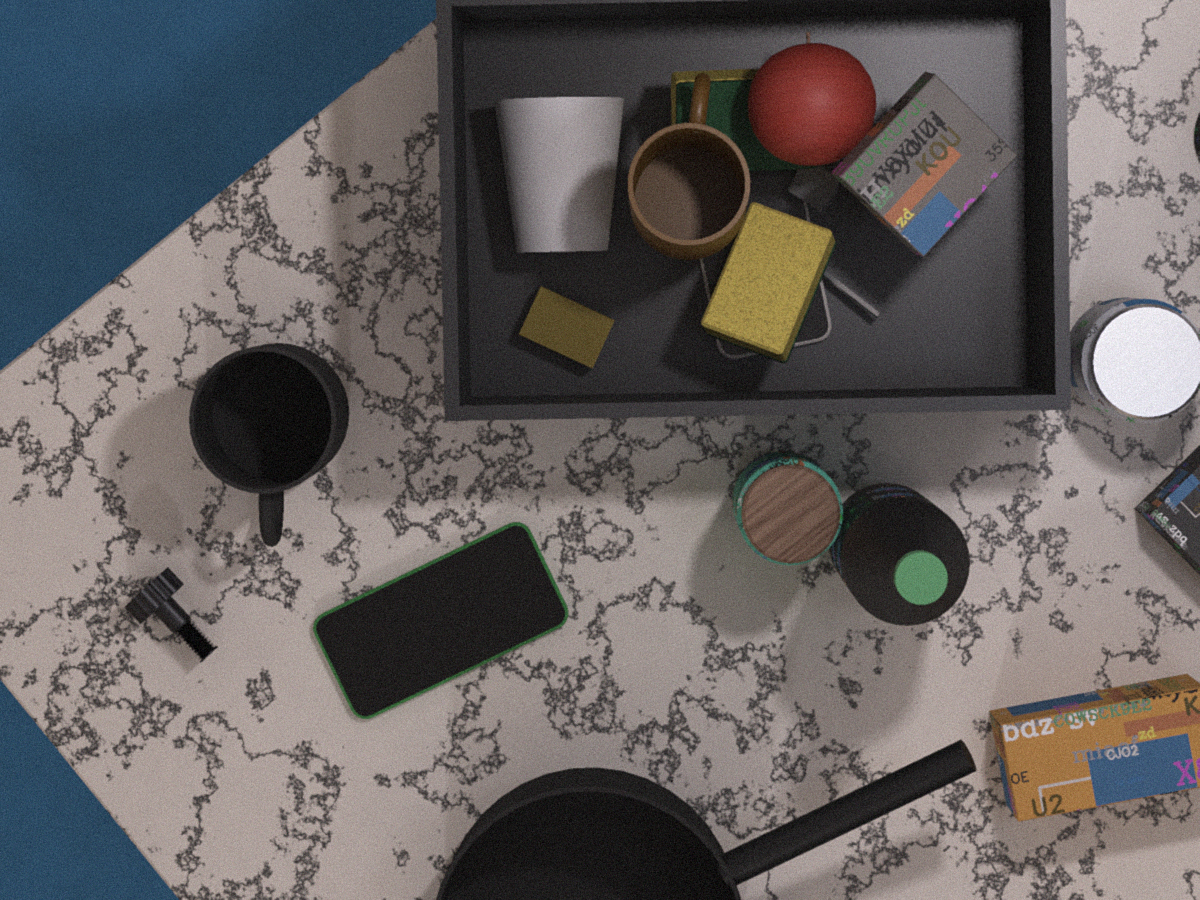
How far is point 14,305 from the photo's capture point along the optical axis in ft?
10.460

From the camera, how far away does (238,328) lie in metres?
2.498

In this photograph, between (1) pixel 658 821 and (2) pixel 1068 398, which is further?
(1) pixel 658 821

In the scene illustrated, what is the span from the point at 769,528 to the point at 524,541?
0.200 m

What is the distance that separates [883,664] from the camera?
8.217ft

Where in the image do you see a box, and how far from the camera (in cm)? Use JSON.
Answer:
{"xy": [924, 164], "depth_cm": 233.5}

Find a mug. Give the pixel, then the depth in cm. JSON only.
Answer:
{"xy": [689, 185], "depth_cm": 240.0}

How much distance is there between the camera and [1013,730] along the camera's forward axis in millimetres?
2428

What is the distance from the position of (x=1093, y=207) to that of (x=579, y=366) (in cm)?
34.9

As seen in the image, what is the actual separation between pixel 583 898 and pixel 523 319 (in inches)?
14.98

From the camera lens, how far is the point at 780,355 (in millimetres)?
2386

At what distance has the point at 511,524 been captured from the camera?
249.5 centimetres

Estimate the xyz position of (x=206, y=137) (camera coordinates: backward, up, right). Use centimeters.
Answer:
(-318.0, 25.9, -32.6)

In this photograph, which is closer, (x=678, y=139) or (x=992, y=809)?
(x=678, y=139)

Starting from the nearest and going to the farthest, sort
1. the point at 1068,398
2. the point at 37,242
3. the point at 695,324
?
the point at 1068,398
the point at 695,324
the point at 37,242

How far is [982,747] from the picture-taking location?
2507 millimetres

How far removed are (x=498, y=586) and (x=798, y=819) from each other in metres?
0.259

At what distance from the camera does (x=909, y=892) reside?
8.240ft

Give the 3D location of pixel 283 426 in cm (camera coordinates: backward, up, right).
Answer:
(-249.6, 1.5, -20.6)
